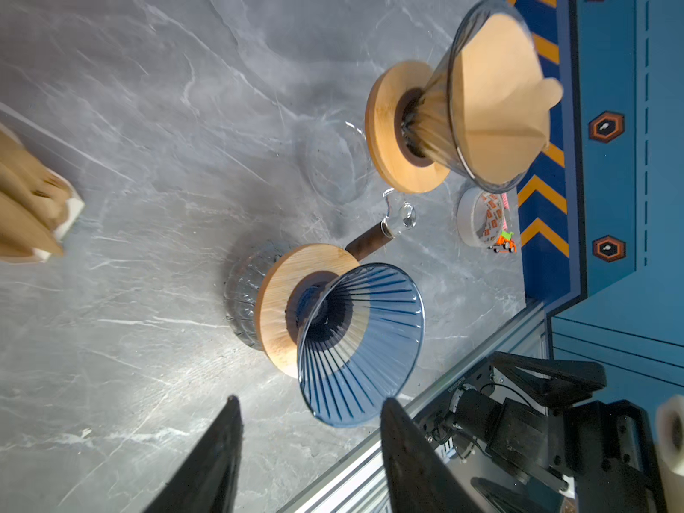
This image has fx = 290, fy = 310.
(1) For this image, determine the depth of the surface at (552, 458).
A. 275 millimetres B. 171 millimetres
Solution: A
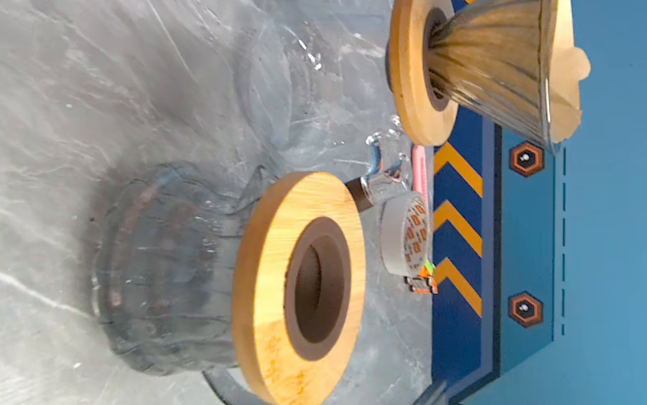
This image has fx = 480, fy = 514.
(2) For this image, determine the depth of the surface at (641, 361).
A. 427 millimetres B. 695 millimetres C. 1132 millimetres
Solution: B
